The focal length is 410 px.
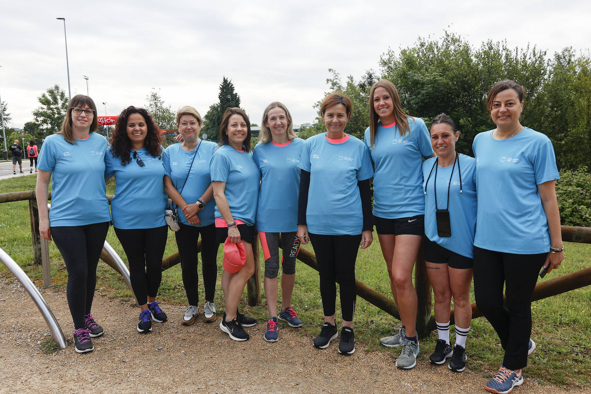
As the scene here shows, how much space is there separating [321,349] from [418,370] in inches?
31.9

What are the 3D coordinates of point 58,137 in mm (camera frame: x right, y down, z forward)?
(-2025, -505, 3539)

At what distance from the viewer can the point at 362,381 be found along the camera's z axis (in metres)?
3.05

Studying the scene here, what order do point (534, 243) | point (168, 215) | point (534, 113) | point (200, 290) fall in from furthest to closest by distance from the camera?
point (534, 113), point (200, 290), point (168, 215), point (534, 243)

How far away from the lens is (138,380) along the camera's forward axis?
123 inches

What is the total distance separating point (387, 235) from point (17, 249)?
6.54m

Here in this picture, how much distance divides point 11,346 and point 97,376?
1168mm

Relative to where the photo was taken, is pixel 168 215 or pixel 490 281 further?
pixel 168 215

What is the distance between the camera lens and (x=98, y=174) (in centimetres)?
364

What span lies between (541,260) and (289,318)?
2.30 m

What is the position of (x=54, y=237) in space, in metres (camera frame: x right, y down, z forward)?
(-2.05, 0.34, 3.52)

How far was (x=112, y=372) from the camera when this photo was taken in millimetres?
3237

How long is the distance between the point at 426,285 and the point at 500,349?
2.67 feet

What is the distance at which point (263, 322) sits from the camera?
4183mm

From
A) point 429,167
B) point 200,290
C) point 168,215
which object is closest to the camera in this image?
point 429,167

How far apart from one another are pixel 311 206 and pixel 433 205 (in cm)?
96

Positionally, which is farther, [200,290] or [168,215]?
[200,290]

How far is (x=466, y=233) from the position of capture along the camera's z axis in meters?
2.96

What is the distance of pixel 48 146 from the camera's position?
3.46 m

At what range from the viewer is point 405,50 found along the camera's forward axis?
25.2 meters

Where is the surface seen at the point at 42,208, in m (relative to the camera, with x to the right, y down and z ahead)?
(-2.13, 0.10, 3.49)

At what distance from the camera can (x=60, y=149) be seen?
350 centimetres
